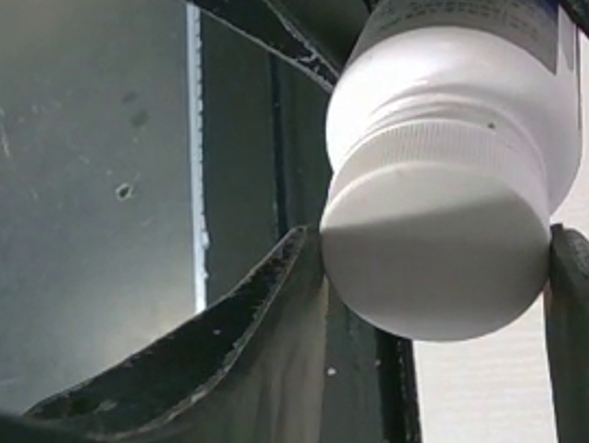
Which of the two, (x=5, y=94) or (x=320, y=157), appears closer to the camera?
(x=320, y=157)

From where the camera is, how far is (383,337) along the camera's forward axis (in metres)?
0.476

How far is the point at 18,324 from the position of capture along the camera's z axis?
64.8cm

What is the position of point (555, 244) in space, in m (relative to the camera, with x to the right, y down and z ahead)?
(0.041, 0.004, 0.131)

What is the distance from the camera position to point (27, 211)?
657 mm

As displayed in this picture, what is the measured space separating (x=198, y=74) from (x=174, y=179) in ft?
0.230

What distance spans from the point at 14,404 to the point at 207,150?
0.233 m

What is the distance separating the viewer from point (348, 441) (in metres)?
0.478

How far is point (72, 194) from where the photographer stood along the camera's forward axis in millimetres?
631

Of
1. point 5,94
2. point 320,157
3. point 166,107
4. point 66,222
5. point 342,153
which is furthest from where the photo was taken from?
point 5,94

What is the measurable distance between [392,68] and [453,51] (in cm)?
1.1

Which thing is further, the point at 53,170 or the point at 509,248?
the point at 53,170

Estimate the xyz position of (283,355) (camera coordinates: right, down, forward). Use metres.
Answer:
(-0.001, 0.014, 0.093)

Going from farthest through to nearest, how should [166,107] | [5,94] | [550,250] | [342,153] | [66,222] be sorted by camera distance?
[5,94], [66,222], [166,107], [342,153], [550,250]

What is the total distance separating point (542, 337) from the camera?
1.379ft

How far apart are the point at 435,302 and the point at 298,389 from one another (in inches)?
2.01

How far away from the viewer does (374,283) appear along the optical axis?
0.145 m

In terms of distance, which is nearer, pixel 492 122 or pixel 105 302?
pixel 492 122

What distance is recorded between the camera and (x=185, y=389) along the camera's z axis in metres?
0.084

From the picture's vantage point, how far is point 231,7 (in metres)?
0.187

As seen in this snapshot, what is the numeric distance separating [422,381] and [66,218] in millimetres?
299

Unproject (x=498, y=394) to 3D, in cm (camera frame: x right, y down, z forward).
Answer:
(10.4, 8.8, 43.1)

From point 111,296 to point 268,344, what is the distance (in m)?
0.510
